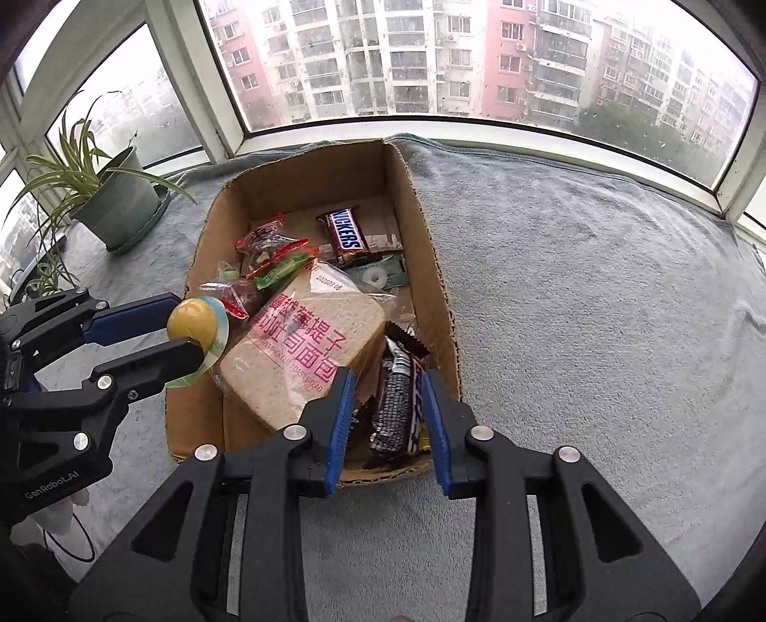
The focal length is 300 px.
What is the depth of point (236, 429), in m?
0.182
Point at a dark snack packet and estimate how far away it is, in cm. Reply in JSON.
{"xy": [349, 245], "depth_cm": 22.8}
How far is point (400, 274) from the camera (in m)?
0.231
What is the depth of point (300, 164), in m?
0.251
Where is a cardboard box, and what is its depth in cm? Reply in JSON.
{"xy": [368, 175], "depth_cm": 26.8}
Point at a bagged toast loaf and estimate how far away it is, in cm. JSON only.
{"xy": [320, 325], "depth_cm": 17.2}
